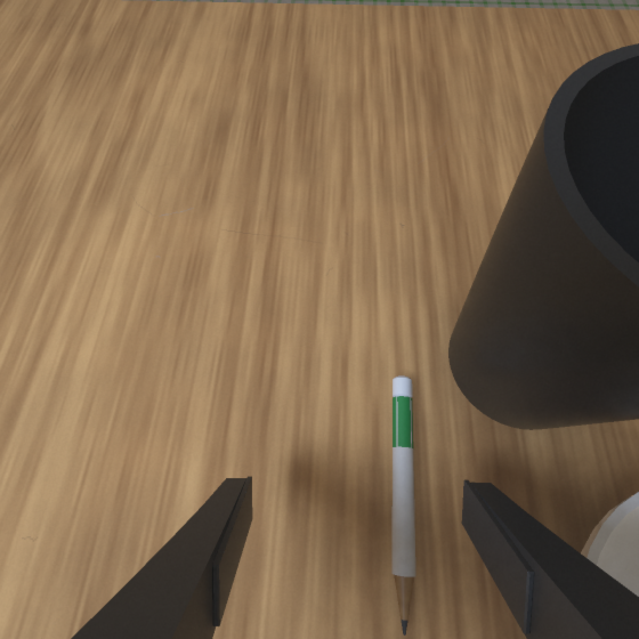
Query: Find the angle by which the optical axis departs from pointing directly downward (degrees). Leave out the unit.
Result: 25
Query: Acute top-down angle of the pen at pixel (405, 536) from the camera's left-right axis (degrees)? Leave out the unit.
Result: 85
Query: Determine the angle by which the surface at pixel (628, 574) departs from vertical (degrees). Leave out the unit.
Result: 90
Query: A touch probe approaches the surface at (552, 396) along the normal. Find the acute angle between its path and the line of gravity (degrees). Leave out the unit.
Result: 84
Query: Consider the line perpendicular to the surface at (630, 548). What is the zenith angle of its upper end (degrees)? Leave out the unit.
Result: 32
